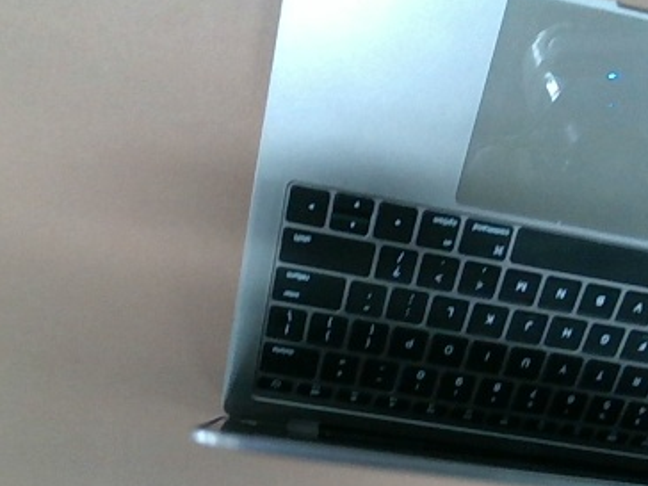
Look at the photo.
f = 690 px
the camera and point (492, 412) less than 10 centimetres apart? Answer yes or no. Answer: No
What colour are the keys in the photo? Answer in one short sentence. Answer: The keys are black with white markings.
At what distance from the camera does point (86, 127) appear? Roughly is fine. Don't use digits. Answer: Twenty-nine centimetres
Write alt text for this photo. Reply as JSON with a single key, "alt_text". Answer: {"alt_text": "An open laptop seen upside down from above, with part of its keyboard and trackpad in view on a plain surface."}
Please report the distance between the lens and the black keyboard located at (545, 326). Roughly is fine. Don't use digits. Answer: Thirty-two centimetres
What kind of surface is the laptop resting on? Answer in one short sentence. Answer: The laptop is resting on a plain, light brown surface.
